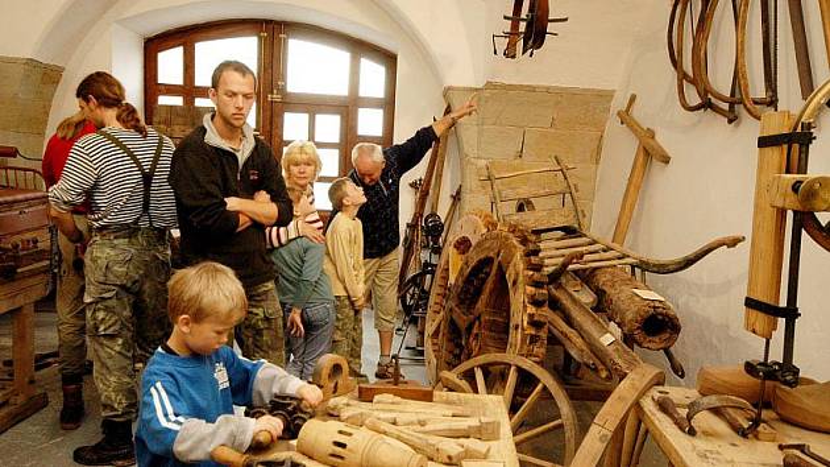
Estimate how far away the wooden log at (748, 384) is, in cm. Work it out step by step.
Edges: (705, 366), (814, 383)
True size ≈ 33.4 cm
Size in the image = √((814 − 705)² + (383 − 366)²) = 110 px
Focal length ≈ 680 px
Distance from the camera = focal length × true size / size in the image = 680 × 33.4 / 110 = 206.5 cm
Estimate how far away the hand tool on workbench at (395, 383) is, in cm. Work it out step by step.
Edges: (357, 391), (433, 391)
True size ≈ 23.4 cm
Size in the image = 433 − 357 = 76 px
Distance from the camera = focal length × true size / size in the image = 680 × 23.4 / 76 = 209.4 cm
